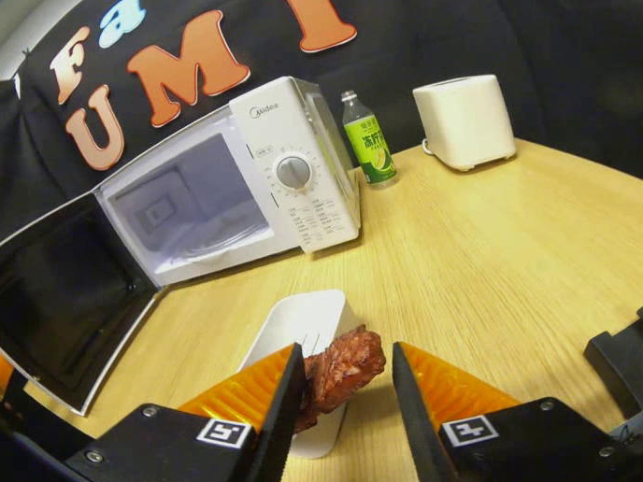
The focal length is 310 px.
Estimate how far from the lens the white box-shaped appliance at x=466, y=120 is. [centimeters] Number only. 36.8
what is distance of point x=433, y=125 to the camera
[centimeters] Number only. 45.0
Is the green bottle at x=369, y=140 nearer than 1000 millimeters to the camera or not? Yes
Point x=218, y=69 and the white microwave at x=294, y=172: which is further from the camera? point x=218, y=69
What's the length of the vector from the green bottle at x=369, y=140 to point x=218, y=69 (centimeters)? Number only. 49.1
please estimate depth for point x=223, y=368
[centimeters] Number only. 27.9
